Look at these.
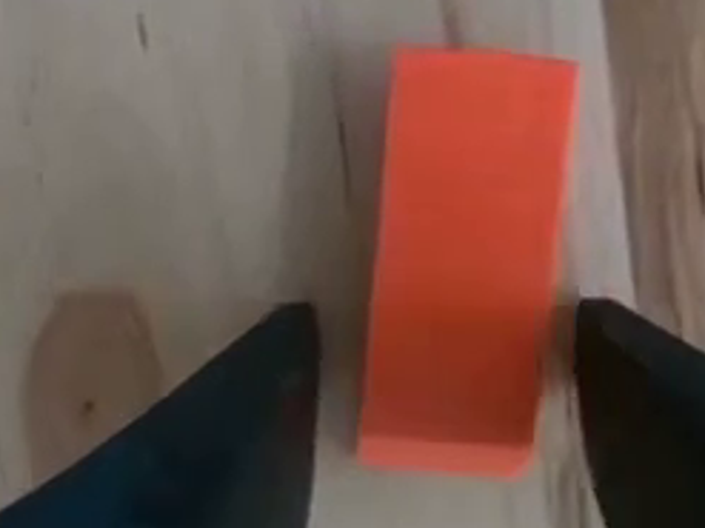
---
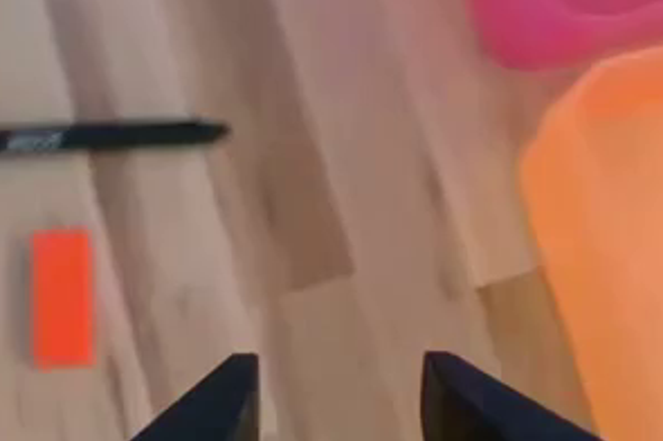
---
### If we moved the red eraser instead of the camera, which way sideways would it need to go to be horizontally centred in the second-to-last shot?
Left.

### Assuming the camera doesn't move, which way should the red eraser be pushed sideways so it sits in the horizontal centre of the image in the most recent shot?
Right.

